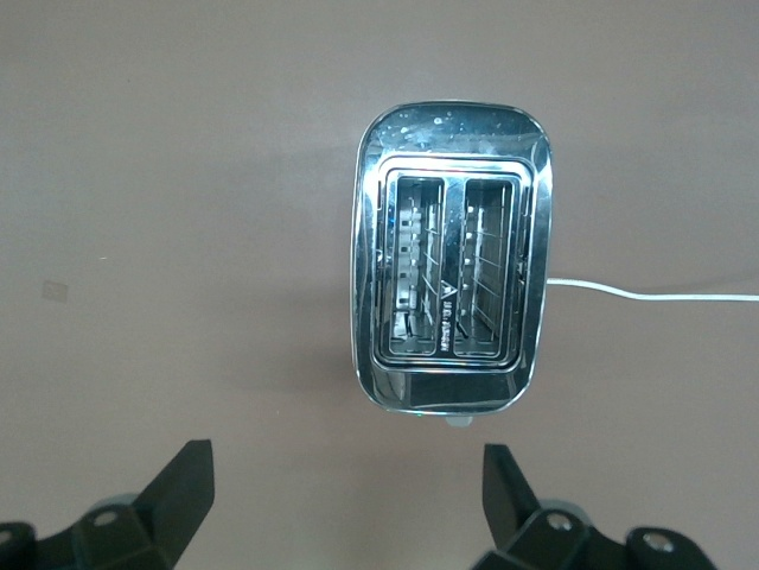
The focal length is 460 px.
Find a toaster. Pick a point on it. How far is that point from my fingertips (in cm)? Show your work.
Where the fingertips would meet: pixel (352, 454), depth ≈ 16.4 cm
Toaster: pixel (451, 255), depth ≈ 35.8 cm
Forward = object depth − fingertip depth = 35.8 − 16.4 = 19.4 cm
Right of the fingertips ≈ 6.4 cm
Down from the fingertips ≈ -8.4 cm
Straight-line distance = √(forward² + right² + down²) = √(19.4² + 6.4² + (-8.4)²) = 22.1 cm
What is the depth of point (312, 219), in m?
0.532
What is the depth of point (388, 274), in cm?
36.0
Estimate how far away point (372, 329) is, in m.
0.368
